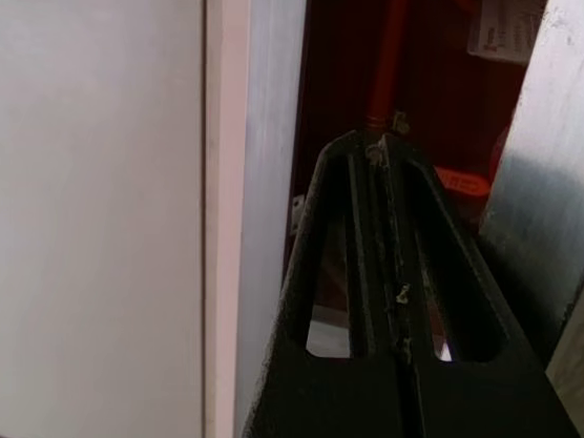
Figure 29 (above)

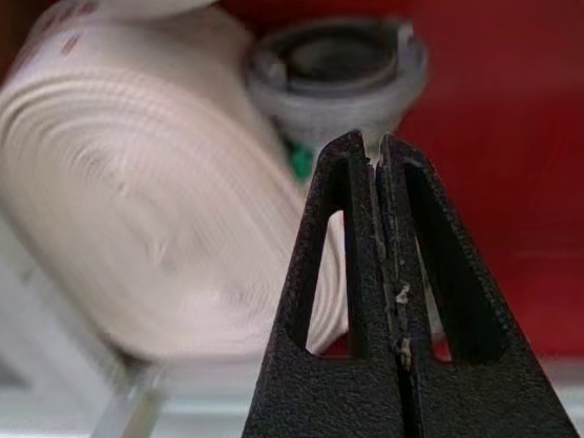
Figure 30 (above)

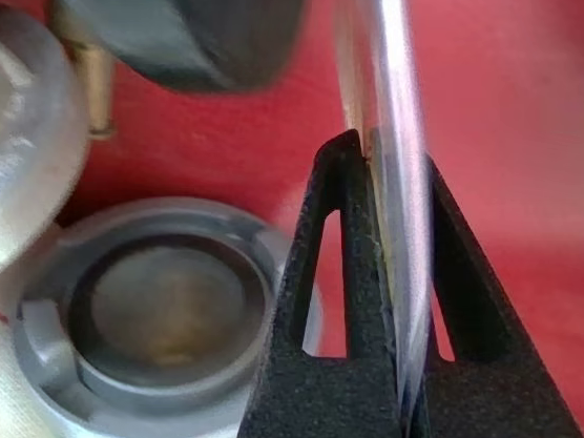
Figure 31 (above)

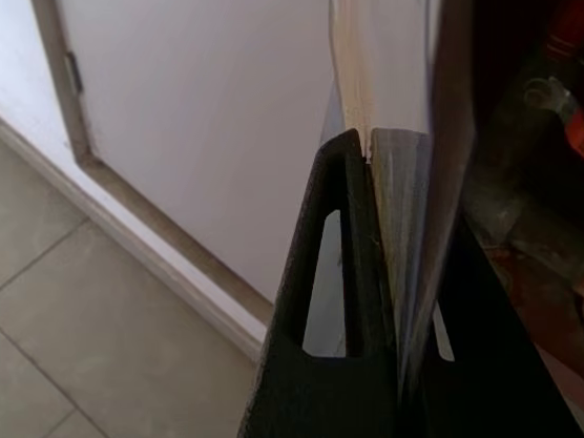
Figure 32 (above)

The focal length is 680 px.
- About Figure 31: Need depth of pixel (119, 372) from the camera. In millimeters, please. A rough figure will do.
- It's 225mm away.
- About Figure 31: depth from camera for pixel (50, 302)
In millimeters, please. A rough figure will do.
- It's about 232mm away.
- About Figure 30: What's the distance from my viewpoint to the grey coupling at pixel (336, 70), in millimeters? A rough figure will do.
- Roughly 392mm.
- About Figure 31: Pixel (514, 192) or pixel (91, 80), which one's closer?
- Pixel (91, 80).
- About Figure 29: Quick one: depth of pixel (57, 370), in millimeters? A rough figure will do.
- Approximately 1141mm.
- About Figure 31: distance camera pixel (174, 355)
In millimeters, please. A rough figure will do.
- Looks like 234mm.
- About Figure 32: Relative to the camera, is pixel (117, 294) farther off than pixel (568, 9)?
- yes
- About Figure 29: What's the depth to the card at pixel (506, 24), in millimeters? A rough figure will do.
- Looks like 470mm.
